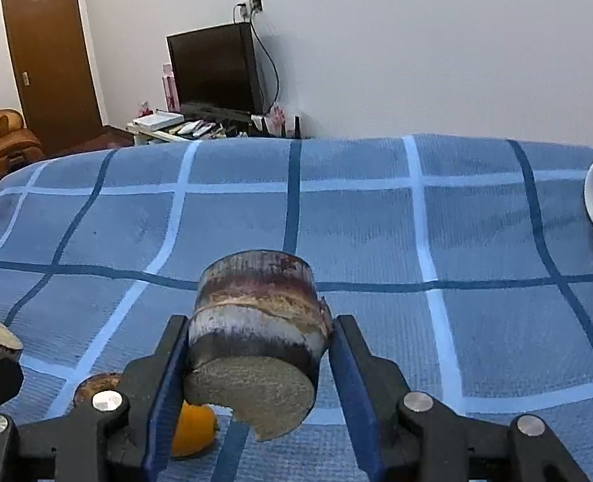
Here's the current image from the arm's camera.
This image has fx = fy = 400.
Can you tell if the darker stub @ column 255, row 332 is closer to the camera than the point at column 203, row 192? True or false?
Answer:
True.
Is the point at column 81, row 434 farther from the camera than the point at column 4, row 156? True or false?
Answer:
False.
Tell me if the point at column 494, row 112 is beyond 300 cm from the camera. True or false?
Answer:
False.
